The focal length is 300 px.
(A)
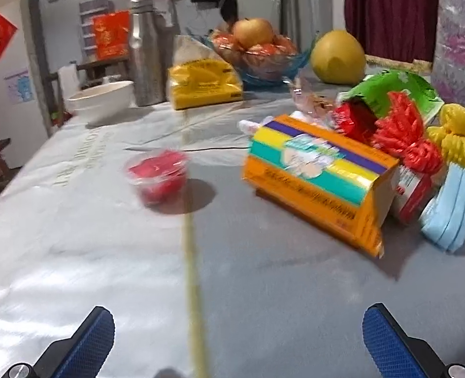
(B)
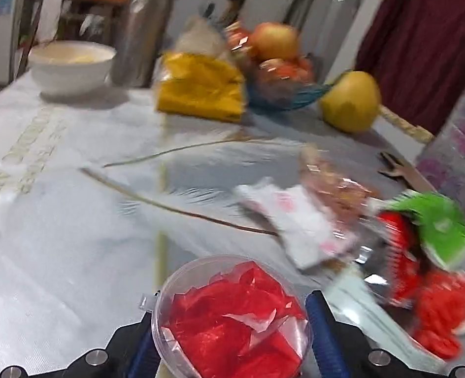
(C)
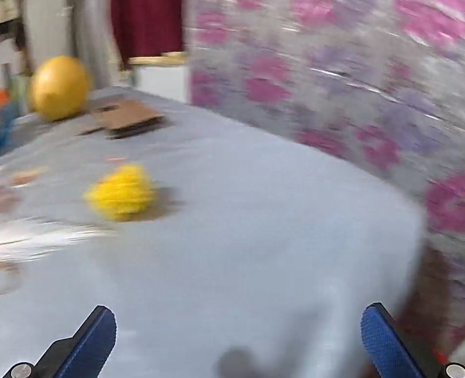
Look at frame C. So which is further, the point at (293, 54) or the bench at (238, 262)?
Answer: The point at (293, 54)
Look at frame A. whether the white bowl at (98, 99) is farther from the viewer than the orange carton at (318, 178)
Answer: Yes
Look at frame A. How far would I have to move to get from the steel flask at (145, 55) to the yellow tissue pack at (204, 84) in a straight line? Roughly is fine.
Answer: Approx. 14 cm
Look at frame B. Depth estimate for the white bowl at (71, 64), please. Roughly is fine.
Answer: Approx. 29 cm
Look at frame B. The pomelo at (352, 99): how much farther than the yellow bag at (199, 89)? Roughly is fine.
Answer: Approx. 14 cm
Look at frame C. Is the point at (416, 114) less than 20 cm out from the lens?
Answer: No
